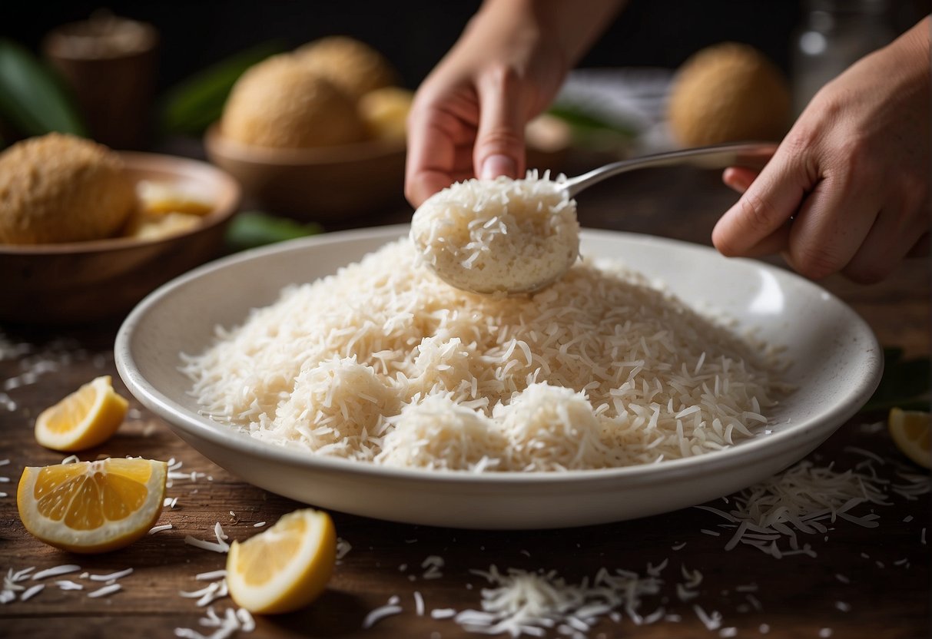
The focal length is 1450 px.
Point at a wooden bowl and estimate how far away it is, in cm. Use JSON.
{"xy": [314, 176], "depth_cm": 100.5}
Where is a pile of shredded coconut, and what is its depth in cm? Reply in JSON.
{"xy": [482, 370], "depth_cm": 62.3}
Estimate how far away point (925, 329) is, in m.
0.807
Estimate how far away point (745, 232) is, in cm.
67.0
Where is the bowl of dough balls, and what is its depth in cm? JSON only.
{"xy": [316, 130], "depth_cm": 101.4}
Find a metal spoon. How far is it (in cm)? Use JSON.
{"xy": [679, 160], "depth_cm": 69.0}
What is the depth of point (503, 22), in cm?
82.6
